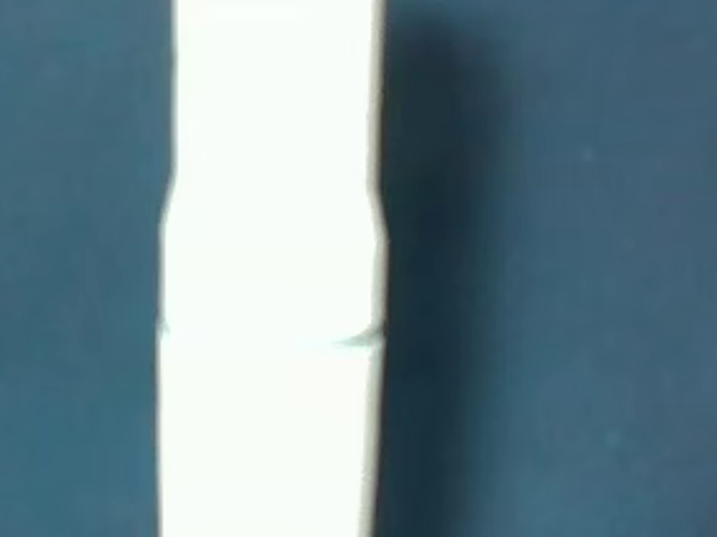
Question: Is point (620, 473) more than 30 centimetres from where the picture was taken? Yes or no?
Answer: No

Question: Could you tell me how far apart point (575, 36) and point (532, 257) really are? (Unit: cm)
Answer: 2.1 centimetres

Question: Say the depth of the pen located at (274, 392). (Unit: cm)
Answer: 10.6 centimetres

Question: What distance is point (575, 36) from the camera at? (Unit: cm)
Answer: 14.9 centimetres

Question: From the camera, how far is point (73, 515)? (Unit: cm)
Answer: 15.4 centimetres

